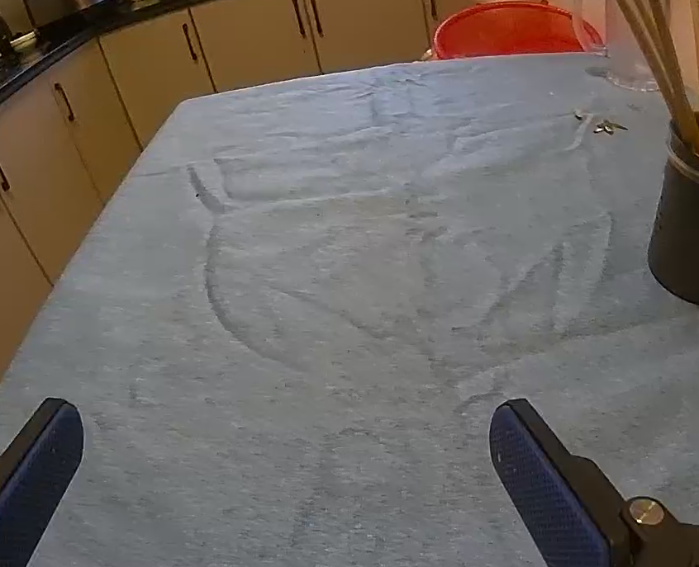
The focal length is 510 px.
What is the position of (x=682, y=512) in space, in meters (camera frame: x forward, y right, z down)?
(0.187, 0.163, 0.110)

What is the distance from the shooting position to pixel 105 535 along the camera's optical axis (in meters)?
0.218

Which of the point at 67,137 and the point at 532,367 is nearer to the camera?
the point at 532,367

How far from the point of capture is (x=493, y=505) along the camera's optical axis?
0.702ft

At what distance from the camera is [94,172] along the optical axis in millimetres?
1424

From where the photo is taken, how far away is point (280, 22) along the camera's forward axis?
144.0 centimetres

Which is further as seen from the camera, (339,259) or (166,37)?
(166,37)

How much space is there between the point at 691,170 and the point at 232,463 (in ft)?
0.992

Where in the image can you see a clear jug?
[623, 32]

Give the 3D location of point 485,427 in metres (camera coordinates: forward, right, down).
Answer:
(0.247, 0.071, 0.073)

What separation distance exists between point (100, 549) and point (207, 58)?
1610 millimetres

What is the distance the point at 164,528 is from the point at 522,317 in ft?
0.767

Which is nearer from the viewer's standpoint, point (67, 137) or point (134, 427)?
point (134, 427)

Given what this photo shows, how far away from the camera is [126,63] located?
150.1 centimetres

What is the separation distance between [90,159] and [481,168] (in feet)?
4.507

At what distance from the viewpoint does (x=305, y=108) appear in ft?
1.917

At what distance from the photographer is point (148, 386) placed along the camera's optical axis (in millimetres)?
295

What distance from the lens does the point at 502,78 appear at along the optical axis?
0.577 metres
